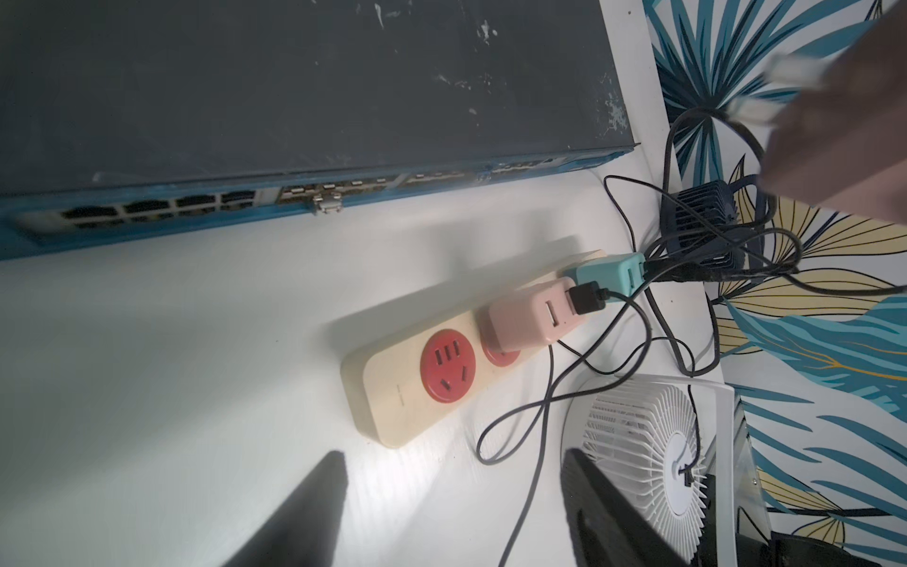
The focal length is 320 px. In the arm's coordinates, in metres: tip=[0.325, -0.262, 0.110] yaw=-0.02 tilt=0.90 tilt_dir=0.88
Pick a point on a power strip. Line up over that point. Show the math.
Power strip: pixel (388, 392)
Where the gripper would land: (357, 420)
Gap right in the image ≈ 0.011 m
Gap up in the image ≈ 0.011 m
Image right, in the arm's axes = (cos(yaw), sin(yaw)) = (cos(-0.02), sin(-0.02)) = (1.000, -0.020)
Image up, in the arm's axes = (-sin(yaw), cos(yaw)) = (0.020, 1.000)
Move = gap right × image right + gap up × image up = 0.011 × (1.000, -0.020) + 0.011 × (0.020, 1.000) = (0.011, 0.011) m
Goal = tip + move = (0.325, -0.262) + (0.011, 0.011) = (0.336, -0.251) m
Distance to move = √(0.011² + 0.011²) = 0.016 m
Lined up already (within 0.02 m)? 0.016 < 0.02, so yes
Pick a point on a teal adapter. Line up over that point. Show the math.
Teal adapter: pixel (608, 272)
Where the gripper would land: (357, 420)
Gap right in the image ≈ 0.145 m
Gap up in the image ≈ 0.077 m
Image right, in the arm's axes = (cos(yaw), sin(yaw)) = (cos(-0.02), sin(-0.02)) = (1.000, -0.020)
Image up, in the arm's axes = (-sin(yaw), cos(yaw)) = (0.020, 1.000)
Move = gap right × image right + gap up × image up = 0.145 × (1.000, -0.020) + 0.077 × (0.020, 1.000) = (0.147, 0.074) m
Goal = tip + move = (0.325, -0.262) + (0.147, 0.074) = (0.472, -0.188) m
Distance to move = √(0.147² + 0.074²) = 0.165 m
Lined up already (within 0.02 m)? 0.165 ≥ 0.02, so no
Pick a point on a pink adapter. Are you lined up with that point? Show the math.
Pink adapter: pixel (530, 314)
Where the gripper would land: (357, 420)
Gap right in the image ≈ 0.064 m
Gap up in the image ≈ 0.046 m
Image right, in the arm's axes = (cos(yaw), sin(yaw)) = (cos(-0.02), sin(-0.02)) = (1.000, -0.020)
Image up, in the arm's axes = (-sin(yaw), cos(yaw)) = (0.020, 1.000)
Move = gap right × image right + gap up × image up = 0.064 × (1.000, -0.020) + 0.046 × (0.020, 1.000) = (0.065, 0.045) m
Goal = tip + move = (0.325, -0.262) + (0.065, 0.045) = (0.390, -0.217) m
Distance to move = √(0.065² + 0.045²) = 0.079 m
Lined up (within 0.02 m)? 0.079 ≥ 0.02, so no
